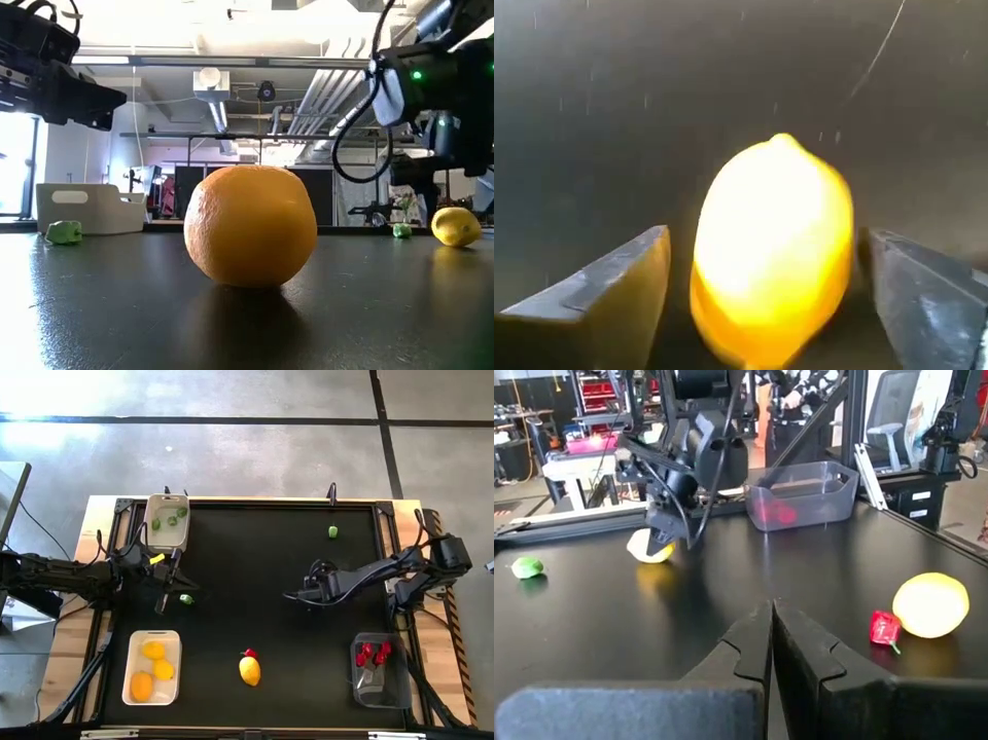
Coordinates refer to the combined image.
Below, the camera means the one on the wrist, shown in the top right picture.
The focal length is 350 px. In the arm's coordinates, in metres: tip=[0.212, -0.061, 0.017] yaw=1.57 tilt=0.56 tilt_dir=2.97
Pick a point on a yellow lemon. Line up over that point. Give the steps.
Yellow lemon: pixel (770, 250)
Spot straight below the gripper: (771, 239)
Offset right in the image ~ -0.003 m
Offset up in the image ~ -0.004 m
Image right, in the arm's axes = (cos(yaw), sin(yaw)) = (cos(1.57), sin(1.57)) = (0.001, 1.000)
Image up, in the arm's axes = (-sin(yaw), cos(yaw)) = (-1.000, 0.001)
Move = offset right * image right + offset up * image up = -0.003 * (0.001, 1.000) + (-0.004) * (-1.000, 0.001) = (0.004, -0.003) m
Goal = tip + move = (0.212, -0.061) + (0.004, -0.003) = (0.216, -0.064) m
Length of the move = sqrt(0.004**2 + (-0.003)**2) = 0.005 m
Lined up before moving (within 0.02 m)? 0.005 < 0.02, so yes
